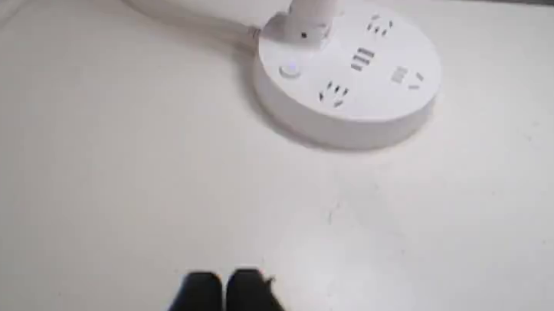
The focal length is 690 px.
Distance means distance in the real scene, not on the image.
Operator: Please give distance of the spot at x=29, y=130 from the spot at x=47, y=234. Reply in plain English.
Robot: A straight line from the spot at x=29, y=130 to the spot at x=47, y=234 would be 0.094 m long.
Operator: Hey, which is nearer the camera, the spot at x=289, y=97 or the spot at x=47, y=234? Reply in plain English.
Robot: Of the spot at x=289, y=97 and the spot at x=47, y=234, the lower depth value goes to the spot at x=47, y=234.
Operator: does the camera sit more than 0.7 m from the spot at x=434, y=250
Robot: no
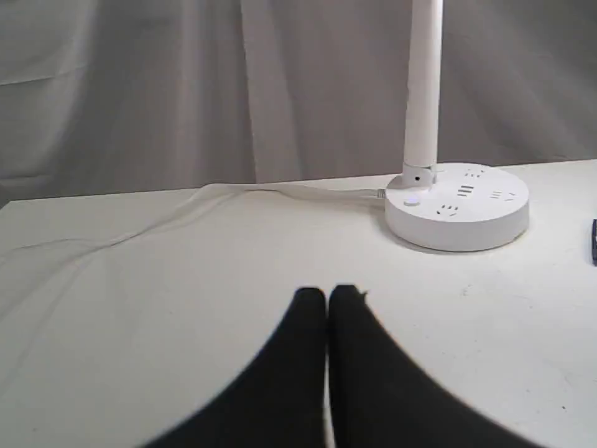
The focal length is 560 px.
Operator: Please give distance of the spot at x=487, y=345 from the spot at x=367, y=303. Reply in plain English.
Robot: A straight line from the spot at x=487, y=345 to the spot at x=367, y=303 would be 0.101 m long.
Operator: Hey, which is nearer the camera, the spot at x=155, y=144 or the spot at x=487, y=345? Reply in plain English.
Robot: Of the spot at x=155, y=144 and the spot at x=487, y=345, the lower depth value goes to the spot at x=487, y=345.
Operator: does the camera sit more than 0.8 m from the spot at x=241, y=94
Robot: yes
